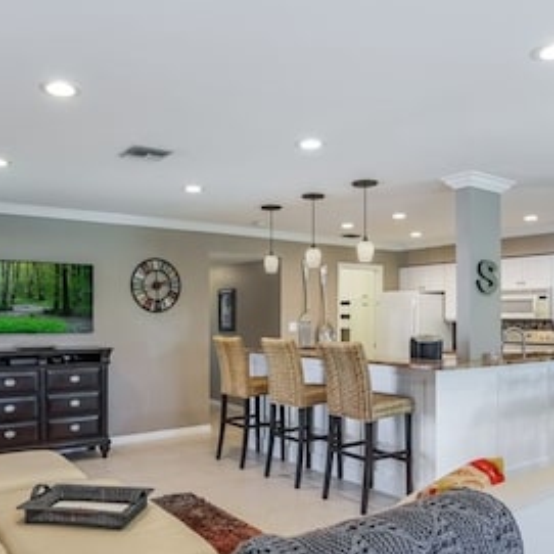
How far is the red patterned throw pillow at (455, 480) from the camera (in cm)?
180.2
